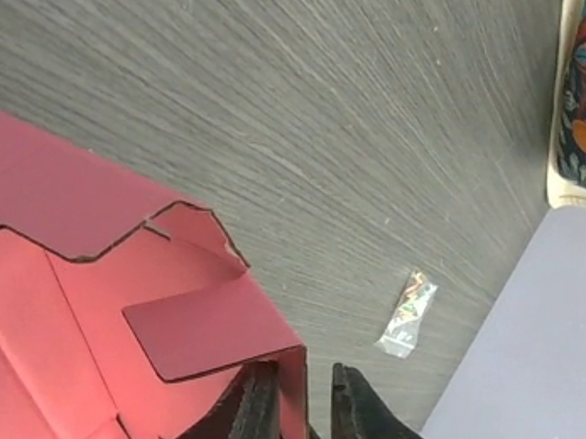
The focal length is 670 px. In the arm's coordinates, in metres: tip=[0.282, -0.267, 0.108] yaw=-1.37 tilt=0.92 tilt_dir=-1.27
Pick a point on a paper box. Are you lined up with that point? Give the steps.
Paper box: pixel (43, 306)
Spot straight below the gripper: (107, 262)
Gap right in the image ≈ -0.009 m
Gap up in the image ≈ -0.026 m
Image right, in the arm's axes = (cos(yaw), sin(yaw)) = (cos(-1.37), sin(-1.37)) = (0.199, -0.980)
Image up, in the arm's axes = (-sin(yaw), cos(yaw)) = (0.980, 0.199)
Move = gap right × image right + gap up × image up = -0.009 × (0.199, -0.980) + (-0.026) × (0.980, 0.199) = (-0.027, 0.004) m
Goal = tip + move = (0.282, -0.267) + (-0.027, 0.004) = (0.255, -0.263) m
Distance to move = √((-0.027)² + 0.004²) = 0.027 m
Lined up (within 0.02 m)? 0.027 ≥ 0.02, so no
